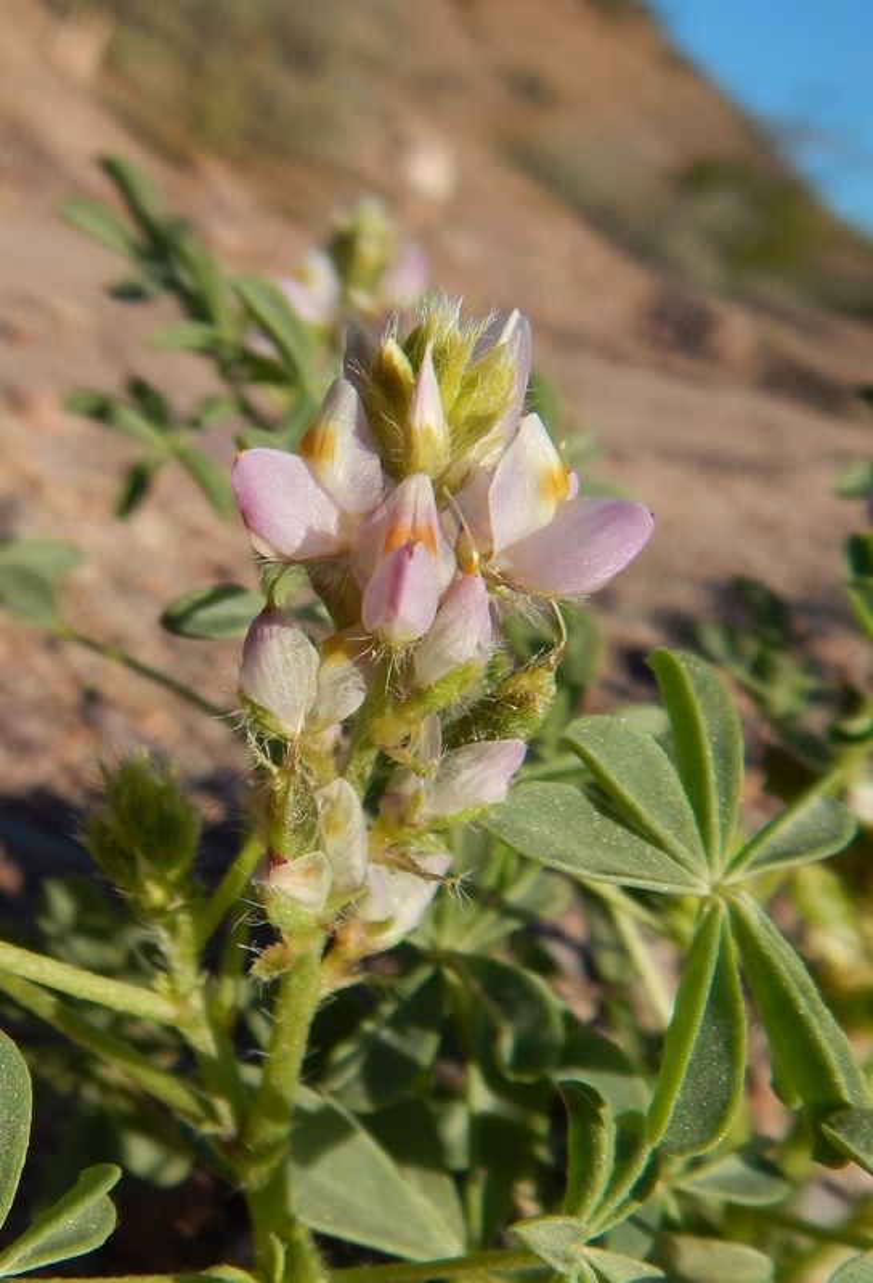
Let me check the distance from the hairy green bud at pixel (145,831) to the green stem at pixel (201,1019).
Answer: 1.6 cm
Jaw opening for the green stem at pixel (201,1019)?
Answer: 0.3 cm
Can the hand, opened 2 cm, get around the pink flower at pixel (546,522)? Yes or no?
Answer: yes
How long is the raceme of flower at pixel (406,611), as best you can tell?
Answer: 4.7 cm
